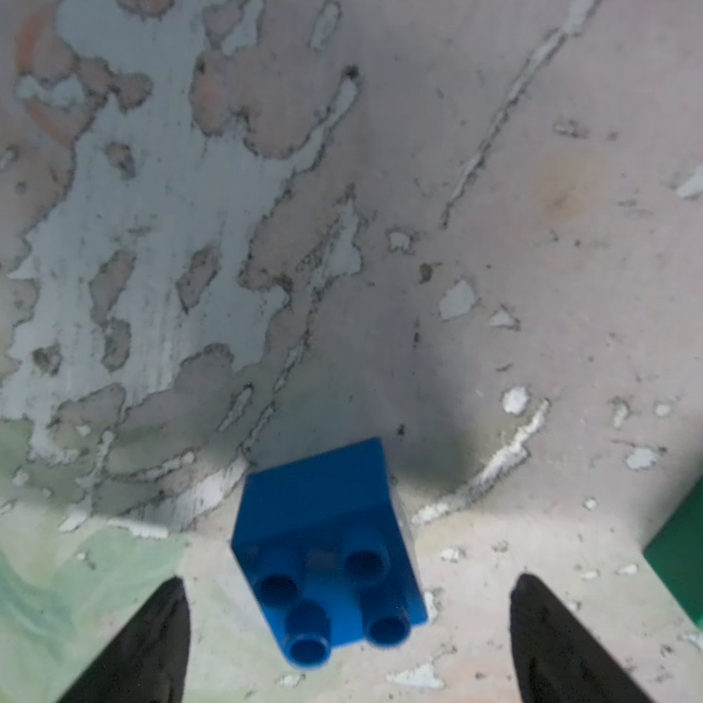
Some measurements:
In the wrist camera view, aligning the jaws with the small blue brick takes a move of 5 millimetres to the left and 14 millimetres up.
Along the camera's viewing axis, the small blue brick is 87 millimetres out.
